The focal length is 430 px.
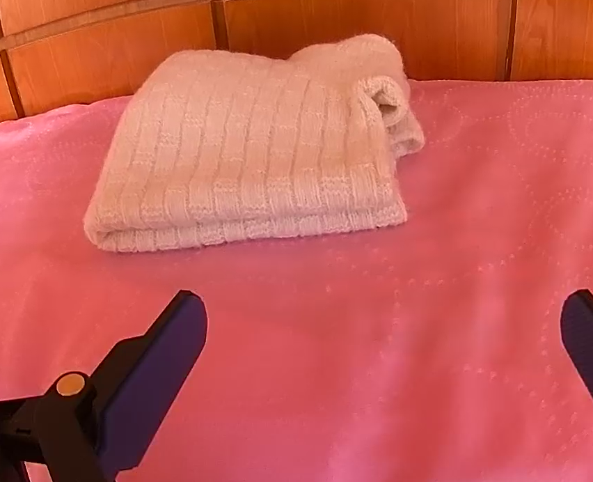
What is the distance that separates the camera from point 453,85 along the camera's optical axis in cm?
45.4

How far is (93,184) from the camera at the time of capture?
39.3 centimetres

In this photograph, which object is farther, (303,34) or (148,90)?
(303,34)

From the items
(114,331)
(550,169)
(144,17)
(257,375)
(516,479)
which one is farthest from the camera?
(144,17)

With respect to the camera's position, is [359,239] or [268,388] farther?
[359,239]

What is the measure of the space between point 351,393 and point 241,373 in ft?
0.191

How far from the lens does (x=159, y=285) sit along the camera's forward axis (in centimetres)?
27.7

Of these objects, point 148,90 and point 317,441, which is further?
point 148,90

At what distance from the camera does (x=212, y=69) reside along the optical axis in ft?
1.152

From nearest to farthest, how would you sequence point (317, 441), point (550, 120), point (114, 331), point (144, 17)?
point (317, 441) < point (114, 331) < point (550, 120) < point (144, 17)

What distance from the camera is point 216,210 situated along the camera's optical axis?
26.9 centimetres

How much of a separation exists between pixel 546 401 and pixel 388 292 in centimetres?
10.8

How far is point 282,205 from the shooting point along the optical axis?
10.49 inches

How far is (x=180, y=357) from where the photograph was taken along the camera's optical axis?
0.104 m

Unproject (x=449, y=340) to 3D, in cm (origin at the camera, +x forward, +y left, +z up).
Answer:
(21.1, -7.7, -5.3)

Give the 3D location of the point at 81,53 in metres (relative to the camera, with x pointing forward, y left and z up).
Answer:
(0.536, 0.331, 0.253)

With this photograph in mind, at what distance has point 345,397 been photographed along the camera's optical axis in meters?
0.200

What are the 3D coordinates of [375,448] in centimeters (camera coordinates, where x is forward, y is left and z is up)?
(17.7, -3.1, -9.4)

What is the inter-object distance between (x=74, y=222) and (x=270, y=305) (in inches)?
8.38

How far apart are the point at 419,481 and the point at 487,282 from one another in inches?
4.97

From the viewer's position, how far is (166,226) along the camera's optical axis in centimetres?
27.9

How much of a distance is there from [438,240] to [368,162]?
6.8cm

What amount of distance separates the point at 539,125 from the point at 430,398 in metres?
0.315
